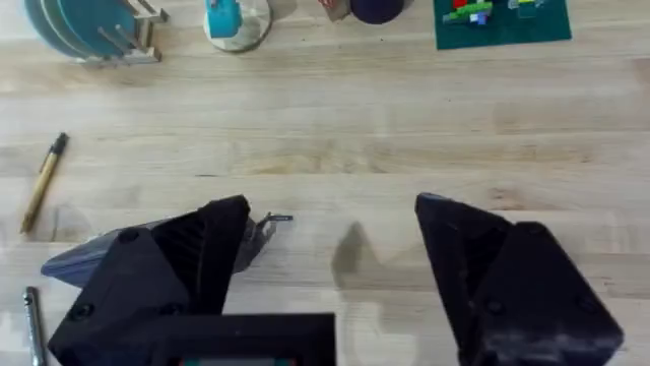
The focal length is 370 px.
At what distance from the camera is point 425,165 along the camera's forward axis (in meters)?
0.45

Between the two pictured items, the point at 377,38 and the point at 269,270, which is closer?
the point at 269,270

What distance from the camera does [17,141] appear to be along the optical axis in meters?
0.55

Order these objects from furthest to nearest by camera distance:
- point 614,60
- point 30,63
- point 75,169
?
point 30,63, point 75,169, point 614,60

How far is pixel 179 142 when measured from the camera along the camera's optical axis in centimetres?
50.8

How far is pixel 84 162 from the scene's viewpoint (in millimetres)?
524

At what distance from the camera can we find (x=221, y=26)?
46.1 centimetres

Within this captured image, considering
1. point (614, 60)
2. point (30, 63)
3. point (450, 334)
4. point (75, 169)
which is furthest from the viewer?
point (30, 63)

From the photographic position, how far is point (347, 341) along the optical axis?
0.41 meters

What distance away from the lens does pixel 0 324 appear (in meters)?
0.48

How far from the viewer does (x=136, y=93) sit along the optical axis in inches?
21.23

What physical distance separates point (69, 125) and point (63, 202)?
116 mm

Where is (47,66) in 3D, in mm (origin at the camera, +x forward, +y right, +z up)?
(577, -440, 173)

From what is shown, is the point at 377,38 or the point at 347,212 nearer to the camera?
the point at 347,212

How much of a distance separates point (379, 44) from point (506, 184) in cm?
24.2

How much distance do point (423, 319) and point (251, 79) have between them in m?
0.38

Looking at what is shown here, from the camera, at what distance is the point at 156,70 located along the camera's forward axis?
54.3 centimetres

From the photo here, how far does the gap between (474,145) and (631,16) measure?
25.1 centimetres

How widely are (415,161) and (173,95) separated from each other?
1.149ft

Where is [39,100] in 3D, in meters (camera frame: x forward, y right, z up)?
(0.563, -0.442, 0.117)

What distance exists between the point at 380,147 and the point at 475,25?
0.20 m

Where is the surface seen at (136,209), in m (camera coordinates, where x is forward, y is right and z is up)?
(0.493, -0.257, -0.043)

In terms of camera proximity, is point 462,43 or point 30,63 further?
point 30,63
